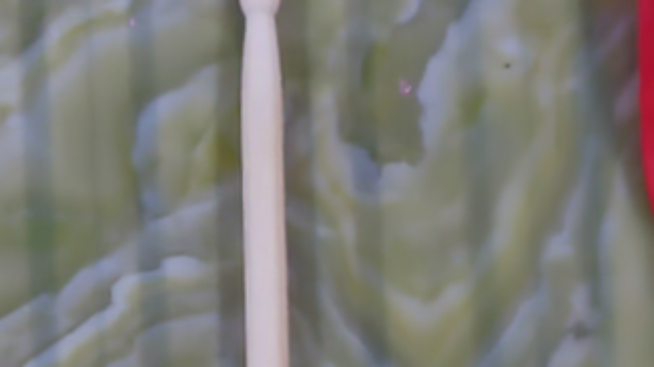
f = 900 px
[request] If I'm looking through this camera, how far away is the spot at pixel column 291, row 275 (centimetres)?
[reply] The camera is 32.8 cm from the spot at pixel column 291, row 275.
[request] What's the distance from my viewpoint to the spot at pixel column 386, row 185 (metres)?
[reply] 0.333 m from the camera.
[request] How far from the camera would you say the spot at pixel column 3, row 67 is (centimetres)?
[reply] Estimated at 33.4 cm.
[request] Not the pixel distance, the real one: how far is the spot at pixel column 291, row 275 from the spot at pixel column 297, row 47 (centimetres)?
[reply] About 8.4 cm apart.
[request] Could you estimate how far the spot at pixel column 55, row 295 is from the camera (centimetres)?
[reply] I'd say 32.4 cm.
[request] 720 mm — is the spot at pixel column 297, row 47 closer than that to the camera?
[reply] Yep.
